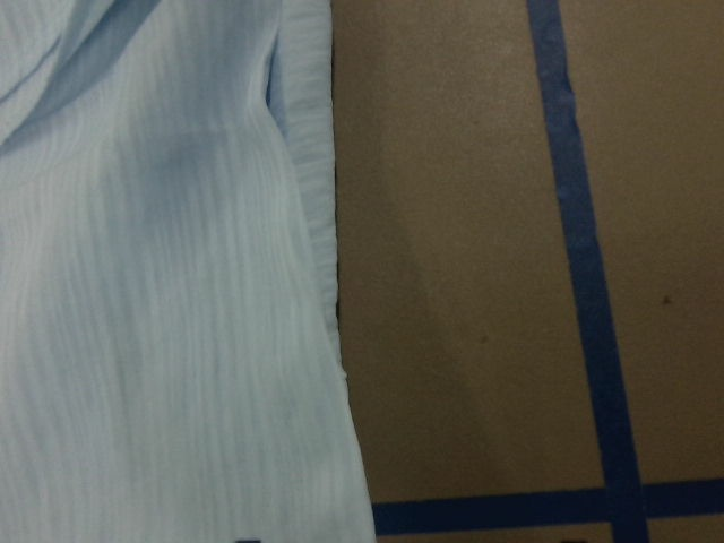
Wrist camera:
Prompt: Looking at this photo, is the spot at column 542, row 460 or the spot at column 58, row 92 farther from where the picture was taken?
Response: the spot at column 58, row 92

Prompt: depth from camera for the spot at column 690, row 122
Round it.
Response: 16 cm

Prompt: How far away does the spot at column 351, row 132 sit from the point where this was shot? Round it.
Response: 18 cm

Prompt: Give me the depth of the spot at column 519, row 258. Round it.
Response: 16 cm

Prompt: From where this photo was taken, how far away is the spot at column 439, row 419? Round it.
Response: 16 cm

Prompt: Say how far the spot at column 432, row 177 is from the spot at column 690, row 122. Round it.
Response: 8 cm

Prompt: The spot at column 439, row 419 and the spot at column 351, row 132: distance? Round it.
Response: 10 cm

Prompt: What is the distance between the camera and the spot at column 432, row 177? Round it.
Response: 17 cm

